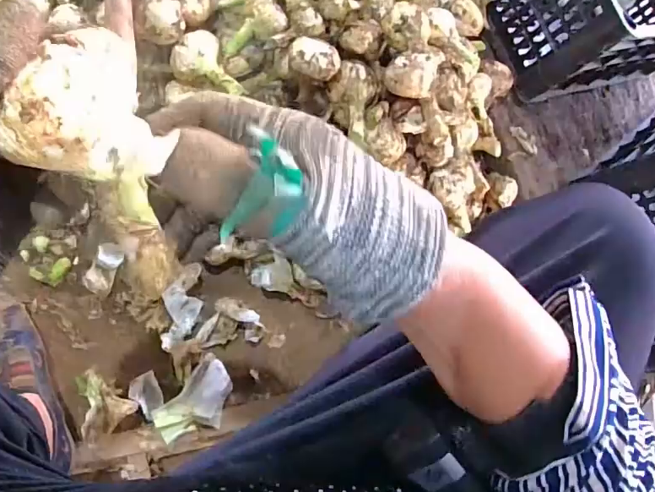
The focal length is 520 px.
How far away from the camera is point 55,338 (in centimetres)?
55.1

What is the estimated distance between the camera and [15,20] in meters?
0.130

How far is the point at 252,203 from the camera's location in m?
0.175

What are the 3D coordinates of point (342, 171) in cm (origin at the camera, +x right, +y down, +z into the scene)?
(0.6, -2.7, 19.6)

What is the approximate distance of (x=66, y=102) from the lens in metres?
0.147

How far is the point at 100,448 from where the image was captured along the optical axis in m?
0.530

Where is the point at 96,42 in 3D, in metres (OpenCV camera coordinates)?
(-0.075, -0.072, 0.156)

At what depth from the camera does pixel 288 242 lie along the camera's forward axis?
0.616ft

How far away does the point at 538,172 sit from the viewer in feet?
2.219

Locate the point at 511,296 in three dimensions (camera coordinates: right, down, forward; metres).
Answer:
(0.084, 0.021, 0.220)

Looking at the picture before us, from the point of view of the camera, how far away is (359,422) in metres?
0.300

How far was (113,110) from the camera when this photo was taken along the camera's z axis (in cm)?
16.9
